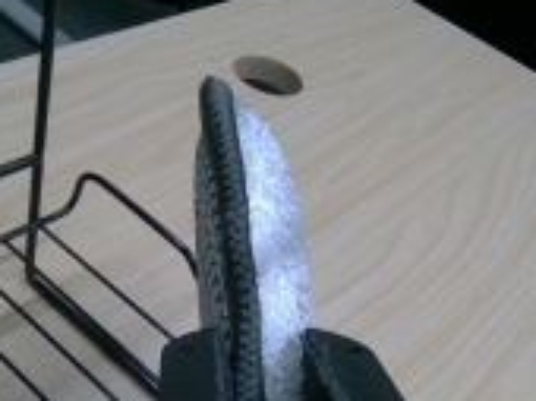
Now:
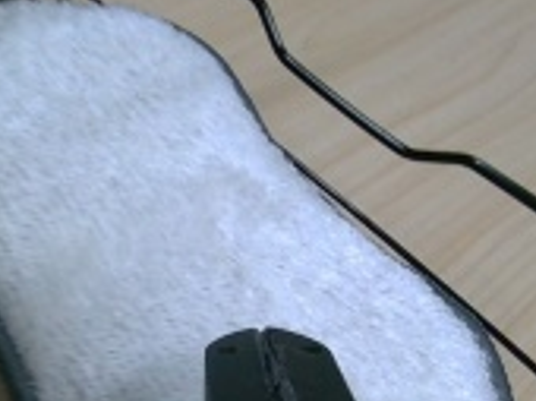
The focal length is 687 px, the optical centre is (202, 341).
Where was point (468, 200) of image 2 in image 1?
hidden
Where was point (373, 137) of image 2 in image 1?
hidden
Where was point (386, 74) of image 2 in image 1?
hidden
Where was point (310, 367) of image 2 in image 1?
on the gripper
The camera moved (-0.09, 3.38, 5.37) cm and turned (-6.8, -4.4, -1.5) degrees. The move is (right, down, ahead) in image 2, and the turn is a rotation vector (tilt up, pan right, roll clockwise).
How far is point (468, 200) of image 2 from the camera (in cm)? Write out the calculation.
Same point in image 1: hidden, so can't triangulate
Estimated depth ≈ 24.6 cm
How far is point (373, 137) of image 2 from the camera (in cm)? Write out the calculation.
Same point in image 1: hidden, so can't triangulate
Estimated depth ≈ 24.9 cm
